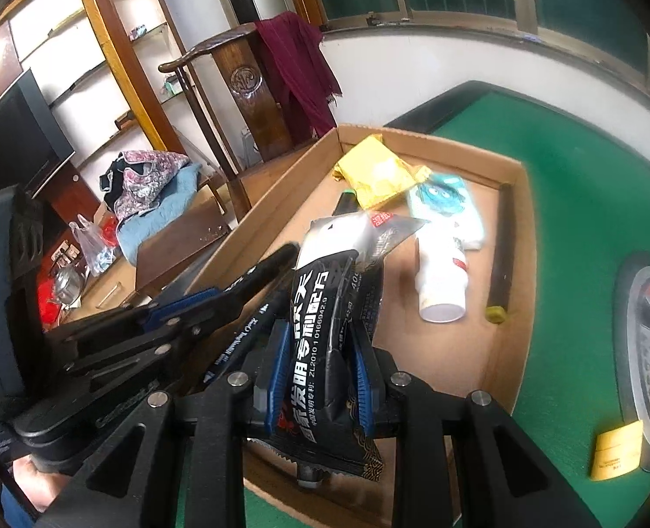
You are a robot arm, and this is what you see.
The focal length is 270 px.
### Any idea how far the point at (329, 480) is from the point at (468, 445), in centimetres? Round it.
10 centimetres.

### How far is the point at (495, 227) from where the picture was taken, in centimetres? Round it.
19 centimetres.

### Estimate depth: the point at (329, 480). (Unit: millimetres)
113 millimetres.

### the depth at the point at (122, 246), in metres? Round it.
1.01 metres.

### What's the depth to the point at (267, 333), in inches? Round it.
6 inches.

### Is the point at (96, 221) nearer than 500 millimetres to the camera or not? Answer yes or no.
No.

